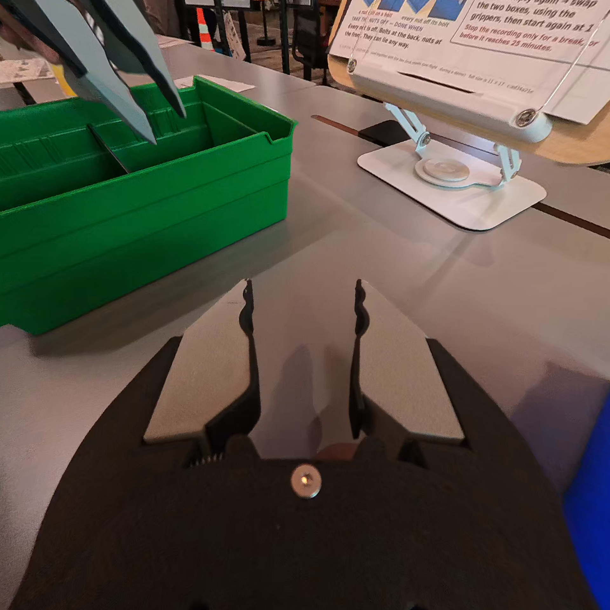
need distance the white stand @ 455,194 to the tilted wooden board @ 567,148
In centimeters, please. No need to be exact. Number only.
15
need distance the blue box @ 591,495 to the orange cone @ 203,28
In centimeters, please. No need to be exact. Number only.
395
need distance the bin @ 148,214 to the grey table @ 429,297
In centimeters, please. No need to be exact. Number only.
25
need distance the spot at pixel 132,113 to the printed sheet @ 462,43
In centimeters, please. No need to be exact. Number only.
30
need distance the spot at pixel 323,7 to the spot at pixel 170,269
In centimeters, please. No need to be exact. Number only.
330
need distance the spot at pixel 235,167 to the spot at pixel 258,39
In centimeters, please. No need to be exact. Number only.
627
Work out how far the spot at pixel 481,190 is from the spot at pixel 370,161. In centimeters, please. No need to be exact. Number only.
16
